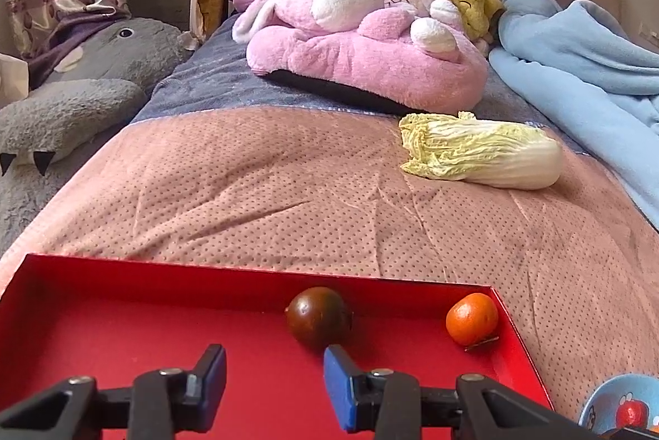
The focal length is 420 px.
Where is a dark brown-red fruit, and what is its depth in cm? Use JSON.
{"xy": [318, 316], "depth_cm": 23.9}
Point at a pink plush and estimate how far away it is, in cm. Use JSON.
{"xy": [328, 27], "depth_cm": 53.4}
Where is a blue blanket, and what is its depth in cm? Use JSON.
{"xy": [553, 53], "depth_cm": 68.4}
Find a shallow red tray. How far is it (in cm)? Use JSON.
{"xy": [112, 322], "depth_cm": 24.9}
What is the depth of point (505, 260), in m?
0.34
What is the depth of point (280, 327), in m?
0.26
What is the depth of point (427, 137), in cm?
42.8
